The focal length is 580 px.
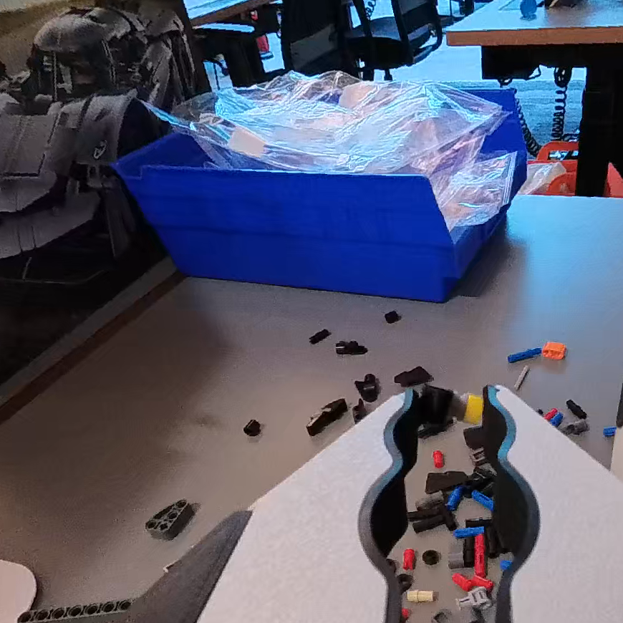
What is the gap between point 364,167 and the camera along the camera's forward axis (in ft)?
1.467

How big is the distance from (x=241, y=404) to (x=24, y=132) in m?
0.267

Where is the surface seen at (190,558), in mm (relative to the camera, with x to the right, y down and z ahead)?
(-17, 37, 85)

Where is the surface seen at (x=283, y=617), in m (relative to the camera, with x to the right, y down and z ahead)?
(-0.004, 0.040, 0.071)

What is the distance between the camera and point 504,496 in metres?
0.096

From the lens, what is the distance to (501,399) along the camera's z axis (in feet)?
0.387

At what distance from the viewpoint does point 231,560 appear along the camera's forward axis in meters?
0.083

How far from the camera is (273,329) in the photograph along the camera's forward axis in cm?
48.9

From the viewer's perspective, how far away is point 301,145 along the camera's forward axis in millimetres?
505

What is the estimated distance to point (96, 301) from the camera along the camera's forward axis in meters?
0.579

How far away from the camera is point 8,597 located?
1.014ft

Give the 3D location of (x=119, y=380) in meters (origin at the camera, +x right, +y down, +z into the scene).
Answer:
(-0.135, 0.059, 0.472)

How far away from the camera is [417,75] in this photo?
4.517 meters
